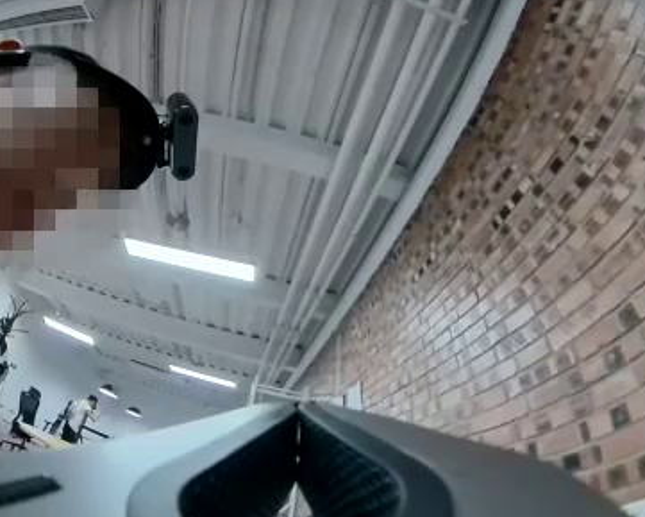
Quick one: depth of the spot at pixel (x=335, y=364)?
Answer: 236.6 centimetres
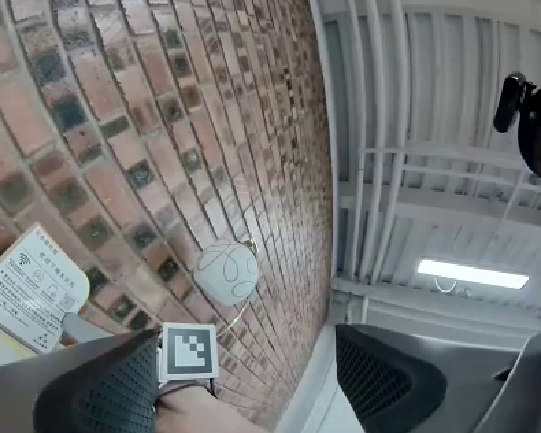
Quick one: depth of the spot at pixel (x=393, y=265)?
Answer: 260.2 centimetres
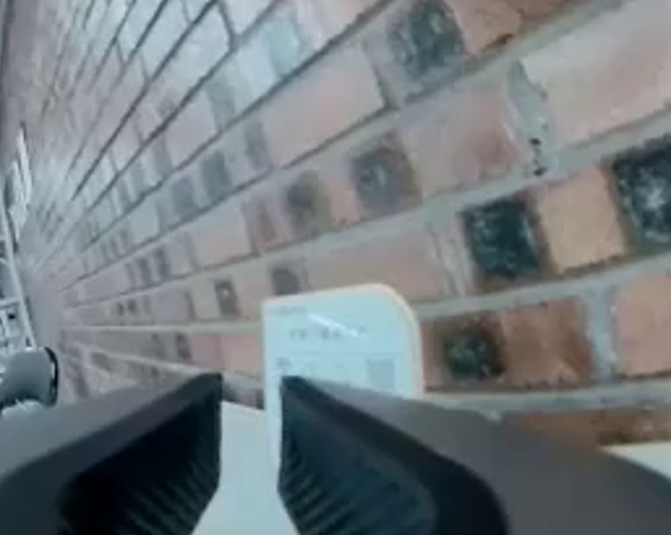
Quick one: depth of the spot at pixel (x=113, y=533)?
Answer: 6.8 centimetres
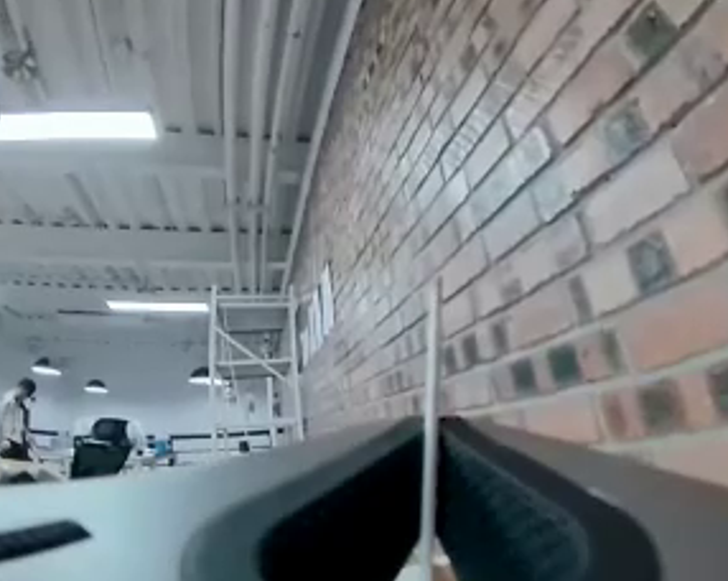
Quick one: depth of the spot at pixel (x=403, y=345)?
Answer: 87.0 centimetres
